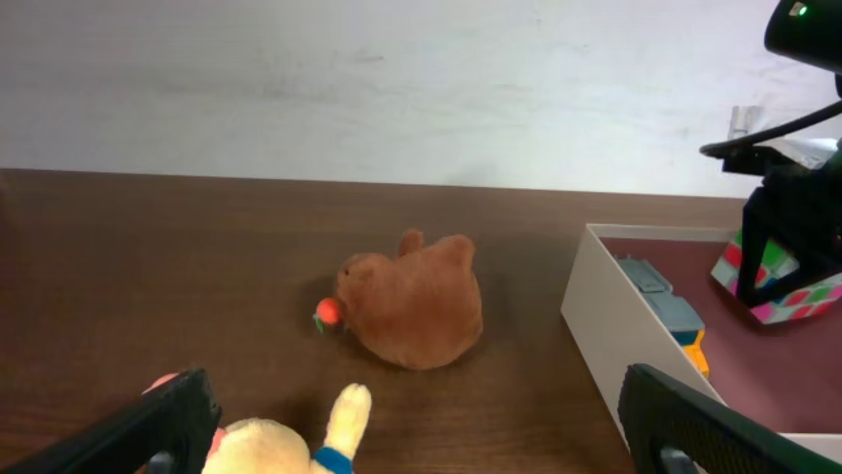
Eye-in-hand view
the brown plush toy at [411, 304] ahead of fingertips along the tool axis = 6.9 in
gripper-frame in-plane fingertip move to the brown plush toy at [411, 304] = left: 0.3 in; down: 3.9 in
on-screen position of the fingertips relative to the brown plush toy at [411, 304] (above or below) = below
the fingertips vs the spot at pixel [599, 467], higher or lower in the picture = higher
